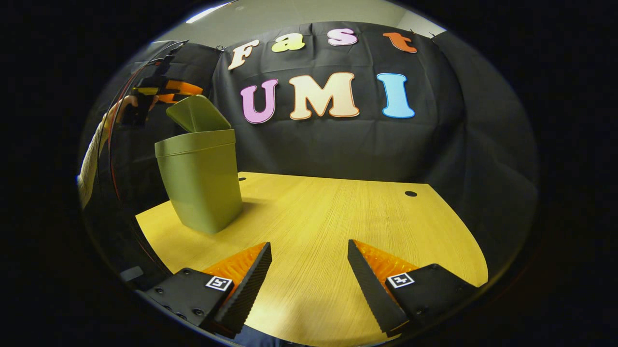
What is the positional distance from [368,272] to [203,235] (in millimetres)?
400

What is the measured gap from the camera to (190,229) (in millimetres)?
348

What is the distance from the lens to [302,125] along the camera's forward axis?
75.2cm

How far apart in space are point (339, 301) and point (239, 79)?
4.190 ft

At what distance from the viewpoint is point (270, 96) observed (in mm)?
742

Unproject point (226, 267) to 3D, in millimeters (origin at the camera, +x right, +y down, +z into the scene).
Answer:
(-59, 66, 92)

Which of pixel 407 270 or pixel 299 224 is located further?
pixel 299 224

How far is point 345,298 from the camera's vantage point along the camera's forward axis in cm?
18.0

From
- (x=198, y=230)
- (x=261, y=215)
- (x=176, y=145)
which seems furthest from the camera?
(x=261, y=215)

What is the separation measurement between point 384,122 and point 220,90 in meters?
1.02

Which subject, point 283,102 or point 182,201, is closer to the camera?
point 182,201

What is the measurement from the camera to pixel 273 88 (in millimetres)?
717

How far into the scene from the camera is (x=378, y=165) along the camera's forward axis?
70.0 centimetres

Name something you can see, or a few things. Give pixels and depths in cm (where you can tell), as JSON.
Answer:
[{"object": "garbage bin", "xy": [201, 183], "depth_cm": 29.2}, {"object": "wooden desktop", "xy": [328, 226], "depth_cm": 38.7}, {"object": "light sleeve", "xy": [91, 154]}]

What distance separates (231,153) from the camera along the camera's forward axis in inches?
14.80

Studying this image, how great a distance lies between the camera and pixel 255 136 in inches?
34.15

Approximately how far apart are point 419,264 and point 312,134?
2.446 ft

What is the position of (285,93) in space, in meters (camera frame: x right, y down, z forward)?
(-0.120, -0.587, 0.712)
